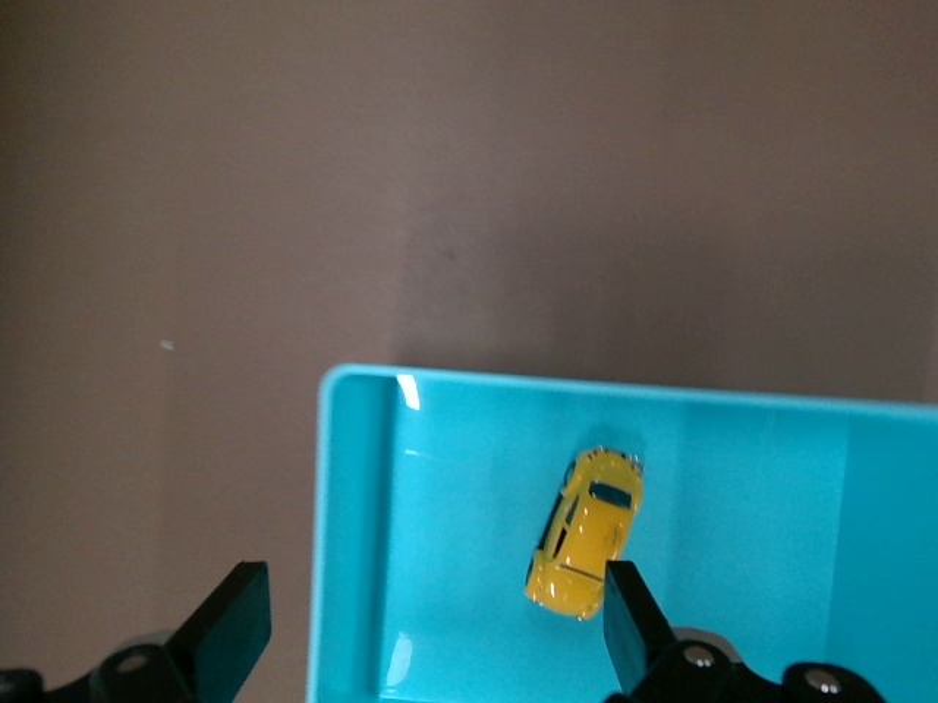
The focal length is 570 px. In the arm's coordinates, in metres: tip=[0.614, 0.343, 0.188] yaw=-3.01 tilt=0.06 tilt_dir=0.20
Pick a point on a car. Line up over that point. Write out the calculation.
Car: pixel (597, 504)
Going straight down, the gripper lands at: (476, 427)
Error right in the image ≈ 0.069 m
Error up in the image ≈ -0.034 m
Image right, in the arm's axes = (cos(yaw), sin(yaw)) = (cos(-3.01), sin(-3.01)) = (-0.991, -0.131)
Image up, in the arm's axes = (-sin(yaw), cos(yaw)) = (0.131, -0.991)
Move = error right × image right + error up × image up = 0.069 × (-0.991, -0.131) + (-0.034) × (0.131, -0.991) = (-0.073, 0.025) m
Goal = tip + move = (0.614, 0.343) + (-0.073, 0.025) = (0.541, 0.368) m
Length of the move = √((-0.073)² + 0.025²) = 0.077 m
Lined up already (within 0.02 m)? 0.077 ≥ 0.02, so no
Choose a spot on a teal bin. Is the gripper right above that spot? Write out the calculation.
Teal bin: pixel (786, 527)
Going straight down, the gripper lands at: (476, 427)
Error right in the image ≈ 0.197 m
Error up in the image ≈ -0.067 m
Image right, in the arm's axes = (cos(yaw), sin(yaw)) = (cos(-3.01), sin(-3.01)) = (-0.991, -0.131)
Image up, in the arm's axes = (-sin(yaw), cos(yaw)) = (0.131, -0.991)
Move = error right × image right + error up × image up = 0.197 × (-0.991, -0.131) + (-0.067) × (0.131, -0.991) = (-0.204, 0.041) m
Goal = tip + move = (0.614, 0.343) + (-0.204, 0.041) = (0.410, 0.384) m
Length of the move = √((-0.204)² + 0.041²) = 0.208 m
Lined up (within 0.02 m)? 0.208 ≥ 0.02, so no
